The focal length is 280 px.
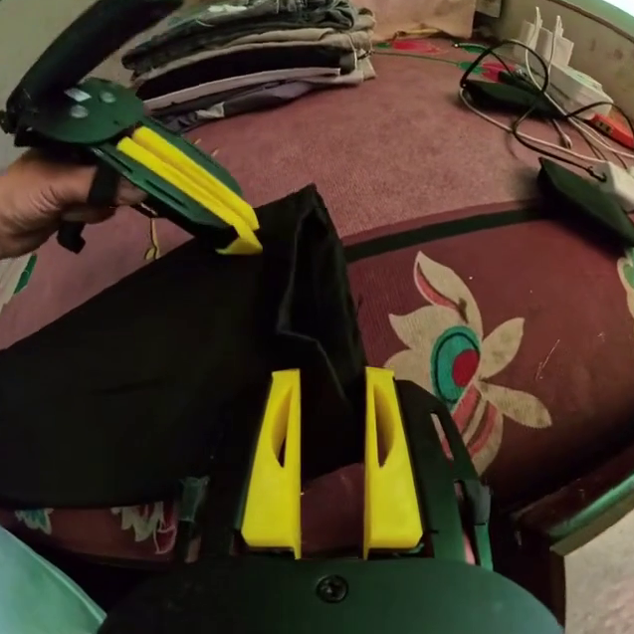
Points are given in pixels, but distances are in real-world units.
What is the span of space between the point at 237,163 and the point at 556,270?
1.462 ft

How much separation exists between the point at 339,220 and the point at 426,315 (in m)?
0.14

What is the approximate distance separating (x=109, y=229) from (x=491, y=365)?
605 mm

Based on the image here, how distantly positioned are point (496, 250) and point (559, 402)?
0.16 m

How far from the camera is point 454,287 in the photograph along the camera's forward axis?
0.25m

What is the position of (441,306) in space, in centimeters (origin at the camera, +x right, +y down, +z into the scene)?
(11.3, -1.3, 24.3)

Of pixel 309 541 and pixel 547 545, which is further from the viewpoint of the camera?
pixel 309 541

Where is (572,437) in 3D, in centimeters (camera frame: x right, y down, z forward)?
(23.7, 9.7, 17.3)

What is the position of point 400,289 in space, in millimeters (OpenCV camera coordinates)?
(78, -28, 257)

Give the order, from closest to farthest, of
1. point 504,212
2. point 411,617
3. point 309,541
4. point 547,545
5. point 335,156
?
point 411,617 → point 547,545 → point 309,541 → point 504,212 → point 335,156

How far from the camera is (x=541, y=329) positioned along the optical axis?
21.6 centimetres

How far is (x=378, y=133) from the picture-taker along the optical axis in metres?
0.36

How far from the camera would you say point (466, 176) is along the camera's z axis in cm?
30.2

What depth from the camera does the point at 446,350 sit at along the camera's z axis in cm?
22.7

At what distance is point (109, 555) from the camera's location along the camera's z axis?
0.679ft

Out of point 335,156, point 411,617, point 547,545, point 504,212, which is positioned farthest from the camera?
point 335,156

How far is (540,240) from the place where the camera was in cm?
25.1

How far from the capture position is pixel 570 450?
0.555ft

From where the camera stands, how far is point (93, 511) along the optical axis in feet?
0.74

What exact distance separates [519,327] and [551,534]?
0.20m

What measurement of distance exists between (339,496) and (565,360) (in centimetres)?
24.9

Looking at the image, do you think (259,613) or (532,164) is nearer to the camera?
(259,613)

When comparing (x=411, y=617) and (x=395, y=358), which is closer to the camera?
(x=411, y=617)
